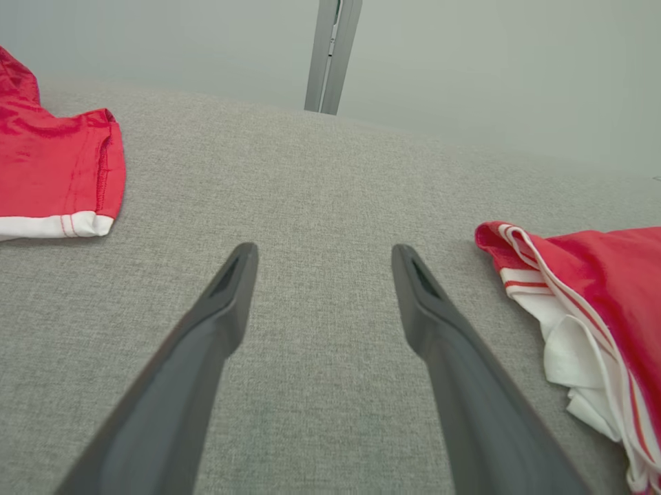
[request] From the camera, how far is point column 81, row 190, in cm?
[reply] 21.0 cm from the camera.
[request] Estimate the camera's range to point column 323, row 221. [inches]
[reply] About 9.5 in.
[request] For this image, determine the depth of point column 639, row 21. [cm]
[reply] Somewhere near 64.9 cm.
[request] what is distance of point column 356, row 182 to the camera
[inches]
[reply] The depth is 11.4 in.
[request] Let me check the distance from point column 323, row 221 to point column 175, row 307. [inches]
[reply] About 4.5 in apart.
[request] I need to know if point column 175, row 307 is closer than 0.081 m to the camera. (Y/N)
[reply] N
